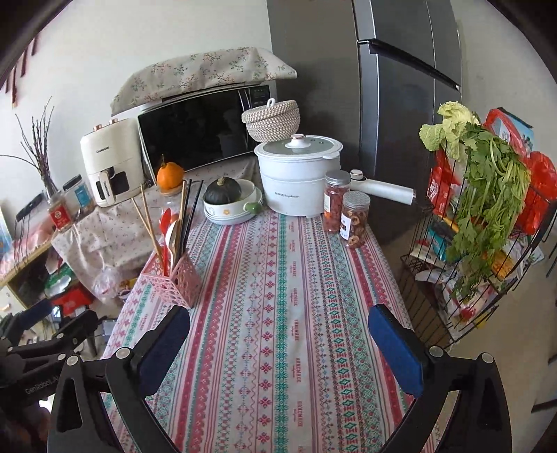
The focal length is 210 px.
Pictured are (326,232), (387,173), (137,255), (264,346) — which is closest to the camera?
(264,346)

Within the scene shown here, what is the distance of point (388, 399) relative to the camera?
215mm

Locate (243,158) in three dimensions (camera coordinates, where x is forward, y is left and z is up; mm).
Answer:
(742, 133, 323)

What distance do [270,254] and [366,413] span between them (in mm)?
369

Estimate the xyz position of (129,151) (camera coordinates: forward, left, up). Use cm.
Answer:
(55.2, 51.6, 32.3)

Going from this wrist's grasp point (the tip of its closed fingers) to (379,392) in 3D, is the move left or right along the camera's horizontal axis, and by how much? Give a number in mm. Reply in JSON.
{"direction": "right", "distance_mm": 140}

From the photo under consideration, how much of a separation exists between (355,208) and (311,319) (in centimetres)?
22.7

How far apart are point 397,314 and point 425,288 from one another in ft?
0.77

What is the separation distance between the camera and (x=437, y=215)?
0.38m

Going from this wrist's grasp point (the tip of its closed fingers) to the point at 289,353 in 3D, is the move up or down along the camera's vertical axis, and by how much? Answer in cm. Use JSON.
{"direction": "down", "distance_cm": 13.1}

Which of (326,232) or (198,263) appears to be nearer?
(198,263)

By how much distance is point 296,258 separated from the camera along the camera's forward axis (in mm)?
463

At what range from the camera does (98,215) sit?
56.5 cm

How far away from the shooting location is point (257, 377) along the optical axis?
0.28 m

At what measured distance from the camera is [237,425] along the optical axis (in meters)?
0.21

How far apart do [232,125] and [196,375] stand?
0.69m

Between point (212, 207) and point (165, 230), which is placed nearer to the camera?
point (165, 230)

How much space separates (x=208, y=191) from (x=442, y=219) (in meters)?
0.58

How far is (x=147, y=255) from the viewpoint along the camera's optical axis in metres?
0.71

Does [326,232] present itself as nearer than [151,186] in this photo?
Yes

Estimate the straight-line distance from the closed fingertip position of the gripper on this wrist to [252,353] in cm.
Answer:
22.6

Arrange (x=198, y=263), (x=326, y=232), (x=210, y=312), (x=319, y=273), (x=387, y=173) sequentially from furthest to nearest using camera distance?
(x=387, y=173)
(x=326, y=232)
(x=198, y=263)
(x=319, y=273)
(x=210, y=312)

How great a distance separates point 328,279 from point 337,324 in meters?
0.10

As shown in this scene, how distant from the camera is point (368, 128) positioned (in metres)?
0.53

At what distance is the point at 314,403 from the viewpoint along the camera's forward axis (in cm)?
23.4

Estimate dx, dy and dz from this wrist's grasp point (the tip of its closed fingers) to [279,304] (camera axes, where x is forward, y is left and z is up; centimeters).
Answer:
(25.0, 0.3, -7.0)

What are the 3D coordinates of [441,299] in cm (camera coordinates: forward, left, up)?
(40.0, -39.2, -13.1)
